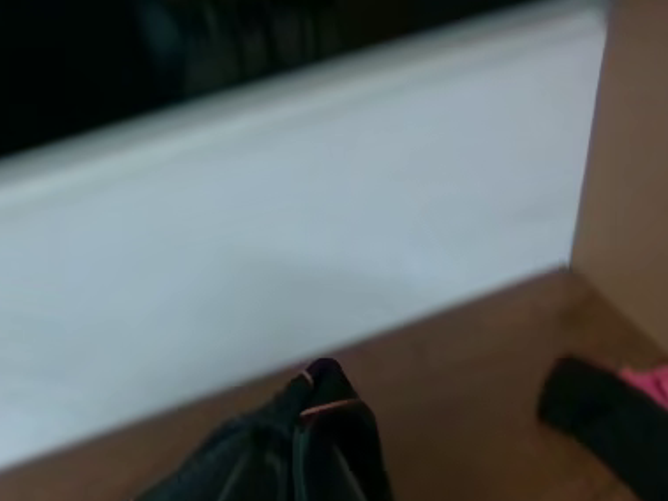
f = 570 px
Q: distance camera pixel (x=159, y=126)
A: 563 mm
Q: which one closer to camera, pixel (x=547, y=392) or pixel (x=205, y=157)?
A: Pixel (x=205, y=157)
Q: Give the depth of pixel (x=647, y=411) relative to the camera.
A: 634 mm
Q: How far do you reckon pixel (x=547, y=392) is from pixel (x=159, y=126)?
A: 537 mm
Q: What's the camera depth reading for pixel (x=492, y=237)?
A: 778 mm
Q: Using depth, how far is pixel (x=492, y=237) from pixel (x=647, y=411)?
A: 268 mm
